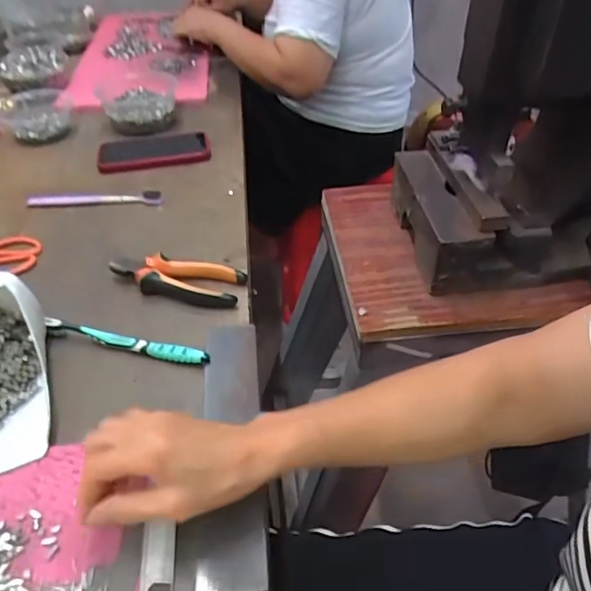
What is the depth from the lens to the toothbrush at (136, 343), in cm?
50.9
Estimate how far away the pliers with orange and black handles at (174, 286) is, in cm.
57.4
